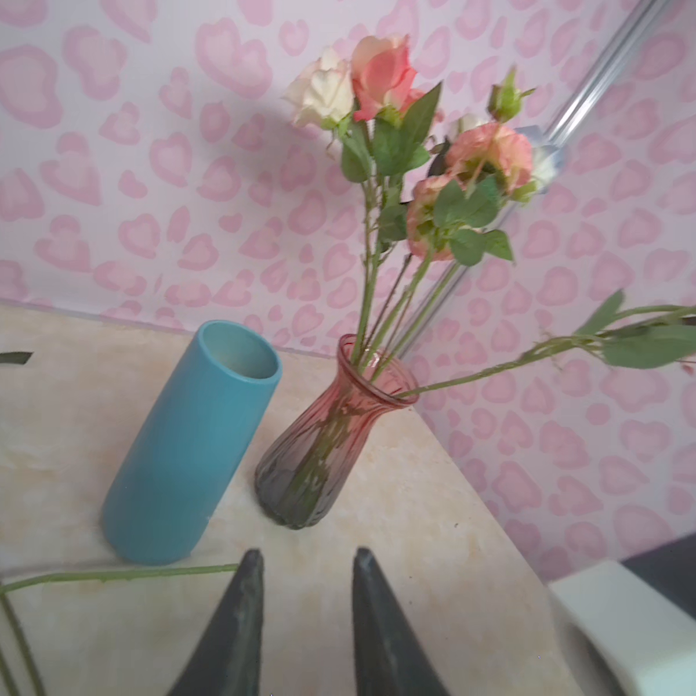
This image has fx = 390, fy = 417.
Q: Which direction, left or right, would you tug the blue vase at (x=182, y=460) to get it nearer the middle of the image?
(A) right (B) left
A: A
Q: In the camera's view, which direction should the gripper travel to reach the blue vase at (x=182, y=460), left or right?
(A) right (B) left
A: B
